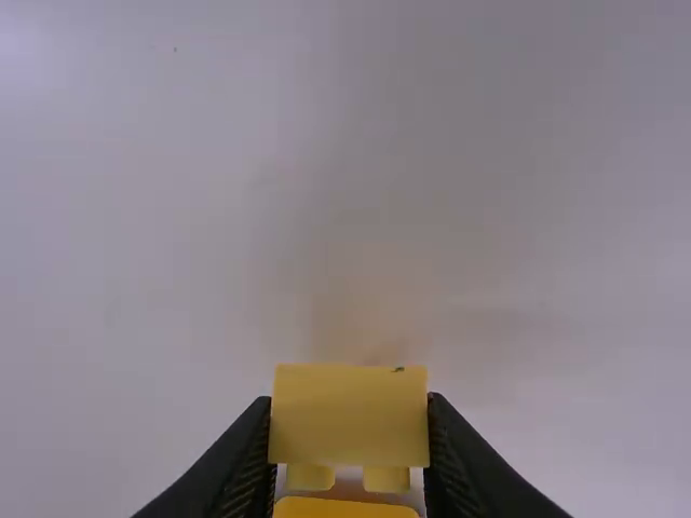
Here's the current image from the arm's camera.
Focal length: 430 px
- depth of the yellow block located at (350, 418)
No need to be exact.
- 9 cm
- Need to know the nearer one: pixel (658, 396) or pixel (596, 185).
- Pixel (596, 185)
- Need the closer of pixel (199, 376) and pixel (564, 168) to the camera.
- Pixel (564, 168)
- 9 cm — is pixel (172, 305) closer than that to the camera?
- No
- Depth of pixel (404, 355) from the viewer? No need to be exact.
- 13 cm
